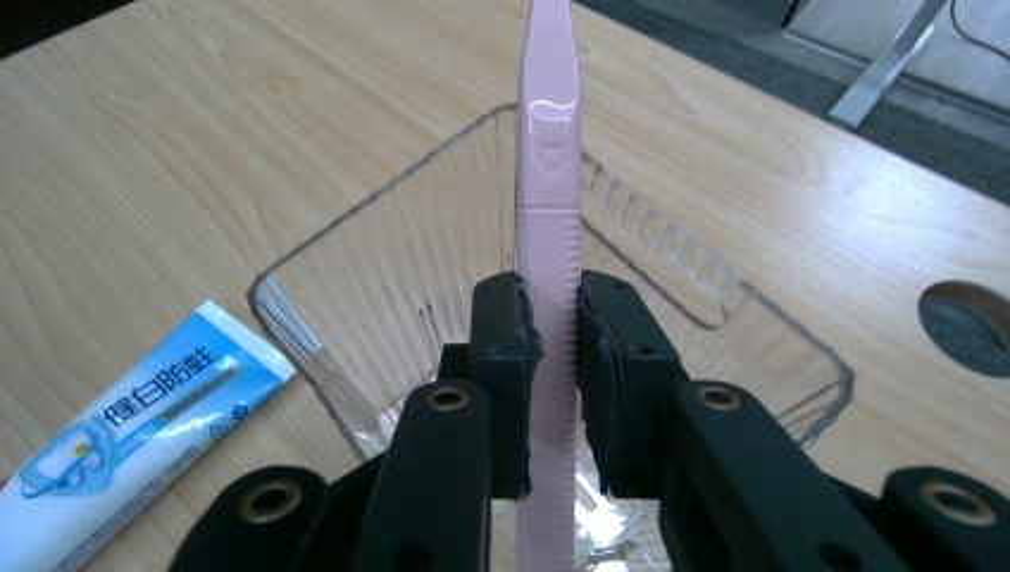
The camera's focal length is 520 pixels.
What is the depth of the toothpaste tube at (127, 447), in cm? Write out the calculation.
Actual size ≈ 4.3 cm
Opposite edges: (89, 405), (163, 487)
Size in pixels = √((163 − 89)² + (487 − 405)²) = 110 px
Distance from the camera = focal length × actual size / size in pixels = 520 × 4.3 / 110 = 20.3 cm
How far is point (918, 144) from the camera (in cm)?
115.5
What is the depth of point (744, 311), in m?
0.12
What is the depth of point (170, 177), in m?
0.29
